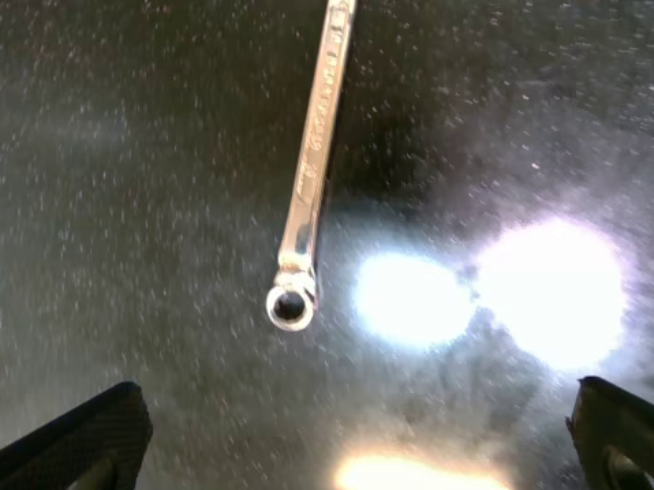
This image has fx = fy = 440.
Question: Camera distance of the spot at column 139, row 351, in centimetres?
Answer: 23.2 cm

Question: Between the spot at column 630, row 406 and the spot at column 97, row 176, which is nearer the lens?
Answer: The spot at column 630, row 406

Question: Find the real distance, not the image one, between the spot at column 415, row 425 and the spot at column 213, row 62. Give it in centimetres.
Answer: 19.2 cm

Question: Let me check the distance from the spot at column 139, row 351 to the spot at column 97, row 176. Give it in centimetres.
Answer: 9.0 cm

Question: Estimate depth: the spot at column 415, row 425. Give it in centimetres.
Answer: 21.4 cm

